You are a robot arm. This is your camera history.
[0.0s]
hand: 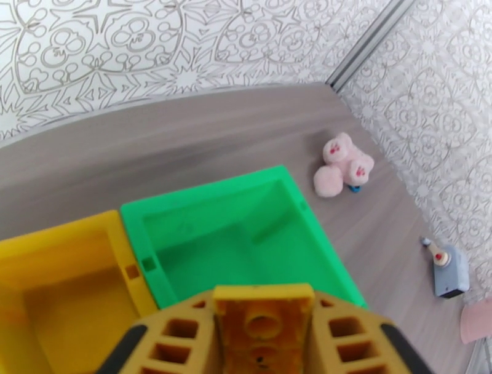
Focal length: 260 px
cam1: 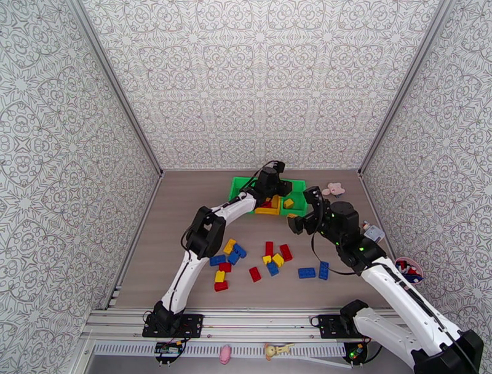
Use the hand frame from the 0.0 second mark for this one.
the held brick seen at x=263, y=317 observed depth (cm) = 6.9
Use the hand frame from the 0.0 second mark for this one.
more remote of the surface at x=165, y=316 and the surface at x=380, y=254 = surface at x=380, y=254
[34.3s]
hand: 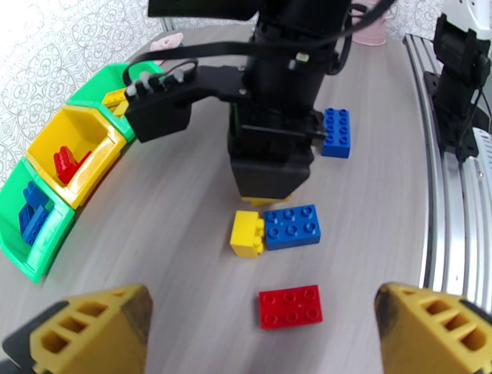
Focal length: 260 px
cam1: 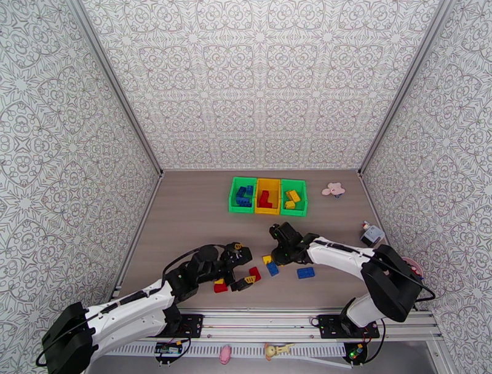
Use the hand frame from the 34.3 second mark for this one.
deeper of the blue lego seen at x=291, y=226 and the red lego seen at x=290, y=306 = blue lego
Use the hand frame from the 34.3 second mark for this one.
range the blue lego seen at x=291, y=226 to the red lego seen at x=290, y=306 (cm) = 7.0
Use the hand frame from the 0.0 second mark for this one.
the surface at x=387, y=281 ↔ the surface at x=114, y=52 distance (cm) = 41.9
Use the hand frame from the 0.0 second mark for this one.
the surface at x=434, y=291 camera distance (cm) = 31.6
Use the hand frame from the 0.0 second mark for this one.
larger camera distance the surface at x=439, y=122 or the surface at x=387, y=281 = surface at x=439, y=122
